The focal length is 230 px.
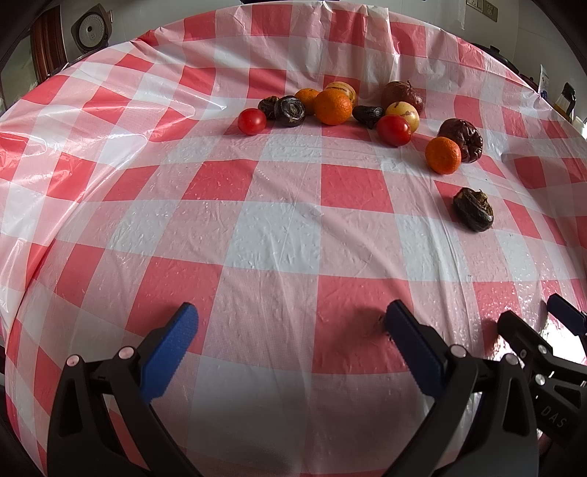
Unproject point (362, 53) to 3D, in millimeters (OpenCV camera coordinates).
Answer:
(98, -268, 226)

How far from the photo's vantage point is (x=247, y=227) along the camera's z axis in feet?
0.49

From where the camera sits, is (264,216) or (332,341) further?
(264,216)

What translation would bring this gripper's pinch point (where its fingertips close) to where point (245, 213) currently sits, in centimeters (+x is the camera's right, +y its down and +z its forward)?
(-3.4, -5.5, 2.8)

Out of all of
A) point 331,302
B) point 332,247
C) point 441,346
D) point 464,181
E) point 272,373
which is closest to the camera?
point 441,346

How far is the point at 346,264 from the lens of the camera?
13.3 cm

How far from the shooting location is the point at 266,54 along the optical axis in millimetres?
245

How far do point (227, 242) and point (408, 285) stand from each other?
11.8cm

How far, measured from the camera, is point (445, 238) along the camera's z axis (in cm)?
14.5

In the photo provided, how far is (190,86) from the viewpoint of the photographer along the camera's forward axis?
0.842 feet

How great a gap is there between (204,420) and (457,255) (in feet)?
0.63

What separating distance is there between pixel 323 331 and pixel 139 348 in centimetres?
8.8

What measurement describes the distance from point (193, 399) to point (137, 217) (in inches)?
5.88

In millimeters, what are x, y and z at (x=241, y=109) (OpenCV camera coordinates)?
(-74, -191, 282)

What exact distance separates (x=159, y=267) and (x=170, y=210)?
0.05m

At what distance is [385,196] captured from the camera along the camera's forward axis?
6.70 inches

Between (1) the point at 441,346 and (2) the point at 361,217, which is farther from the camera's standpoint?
(2) the point at 361,217

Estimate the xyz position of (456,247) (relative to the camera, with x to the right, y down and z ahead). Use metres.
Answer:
(0.124, 0.005, 0.140)

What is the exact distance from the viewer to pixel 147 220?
0.16m

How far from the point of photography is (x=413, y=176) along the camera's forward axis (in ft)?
0.62

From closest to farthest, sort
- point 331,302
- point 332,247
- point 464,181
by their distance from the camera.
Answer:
point 331,302
point 332,247
point 464,181

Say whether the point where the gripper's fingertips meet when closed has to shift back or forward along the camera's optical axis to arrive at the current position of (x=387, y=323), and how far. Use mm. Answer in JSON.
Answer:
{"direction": "back", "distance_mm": 25}

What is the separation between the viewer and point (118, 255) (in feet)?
0.45

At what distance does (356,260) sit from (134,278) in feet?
0.49

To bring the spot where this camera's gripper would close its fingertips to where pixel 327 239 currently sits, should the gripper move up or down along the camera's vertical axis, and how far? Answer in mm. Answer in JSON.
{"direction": "up", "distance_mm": 36}

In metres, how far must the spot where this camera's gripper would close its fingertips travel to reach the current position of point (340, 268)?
0.03
